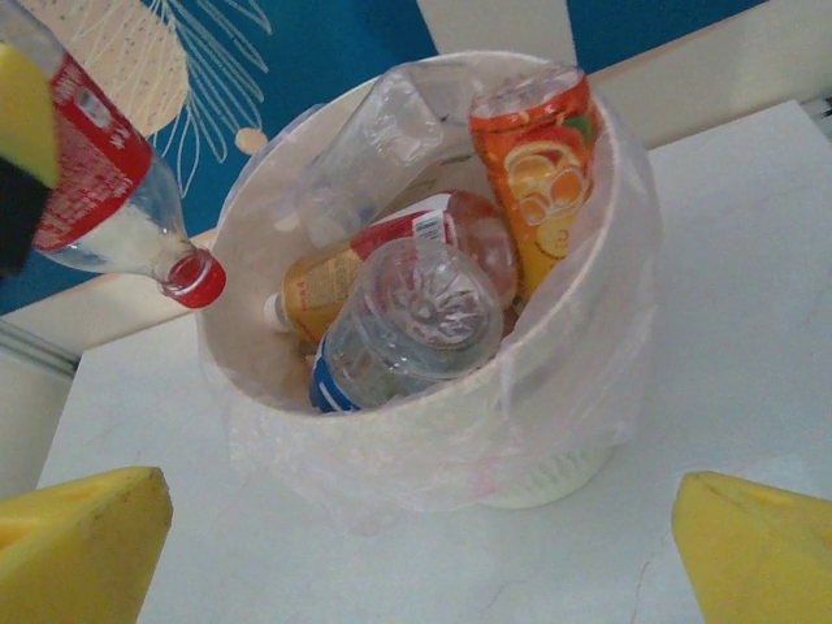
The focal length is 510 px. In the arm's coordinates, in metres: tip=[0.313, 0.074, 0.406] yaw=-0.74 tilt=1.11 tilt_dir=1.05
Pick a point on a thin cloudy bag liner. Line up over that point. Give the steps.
Thin cloudy bag liner: pixel (515, 434)
Where the gripper would land: (620, 616)
Offset right in the image ≈ -0.009 m
Offset up in the image ≈ 0.056 m
Image right, in the arm's axes = (cos(yaw), sin(yaw)) = (cos(-0.74), sin(-0.74)) = (0.738, -0.674)
Image up, in the arm's axes = (-sin(yaw), cos(yaw)) = (0.674, 0.738)
Move = offset right · image right + offset up · image up = -0.009 · (0.738, -0.674) + 0.056 · (0.674, 0.738) = (0.031, 0.047) m
Goal = tip + move = (0.313, 0.074) + (0.031, 0.047) = (0.344, 0.121) m
Length of the move = √(0.031² + 0.047²) = 0.056 m
Lined up to begin with (within 0.02 m)? 0.056 ≥ 0.02, so no
